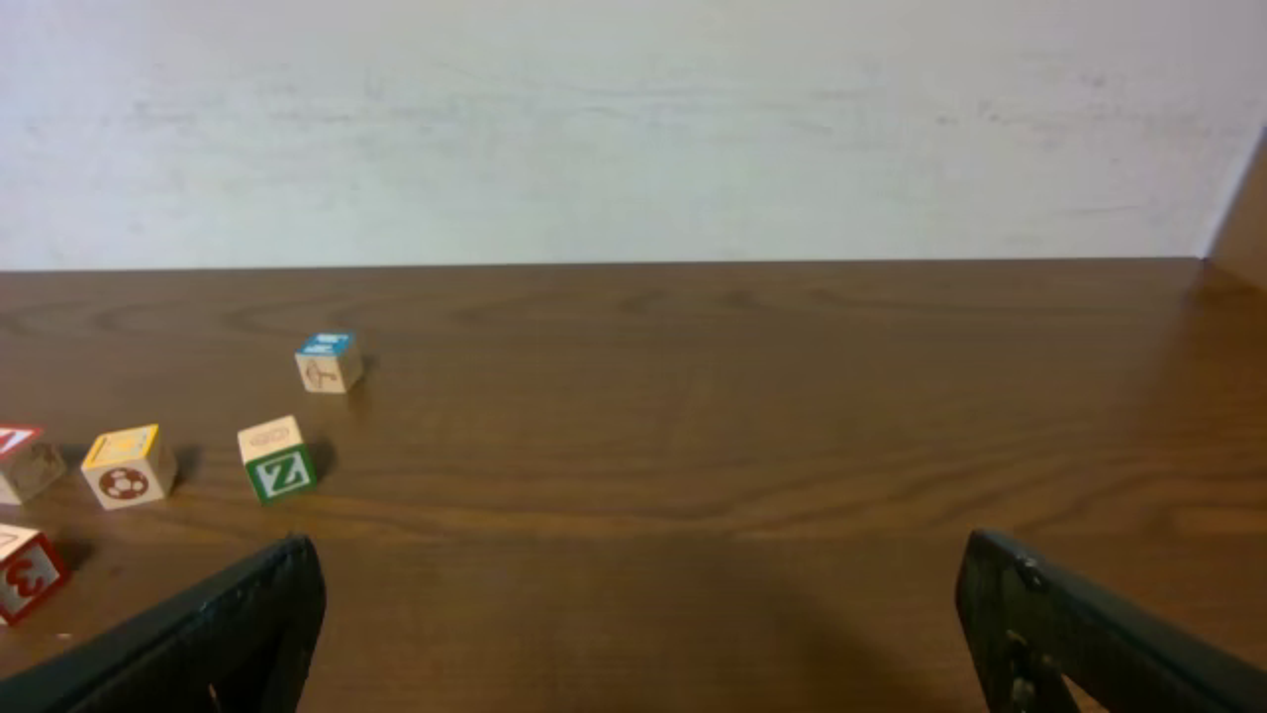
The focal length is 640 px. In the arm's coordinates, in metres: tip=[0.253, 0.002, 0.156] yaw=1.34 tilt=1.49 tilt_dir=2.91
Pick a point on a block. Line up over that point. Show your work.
Block: at (129, 464)
Going straight down, the gripper lands: below the image
Offset right in the image ≈ -0.269 m
Offset up in the image ≈ 0.197 m
Image right, in the arm's axes = (cos(yaw), sin(yaw)) = (cos(1.34), sin(1.34)) = (0.229, 0.973)
Image up, in the arm's axes = (-sin(yaw), cos(yaw)) = (-0.973, 0.229)
Move = offset right * image right + offset up * image up = -0.269 * (0.229, 0.973) + 0.197 * (-0.973, 0.229) = (-0.253, -0.217) m
Goal = tip + move = (0.253, 0.002) + (-0.253, -0.217) = (0.000, -0.215) m
Length of the move = sqrt((-0.253)^2 + (-0.217)^2) = 0.333 m
Lined up to begin with (within 0.02 m)? 0.333 >= 0.02, so no
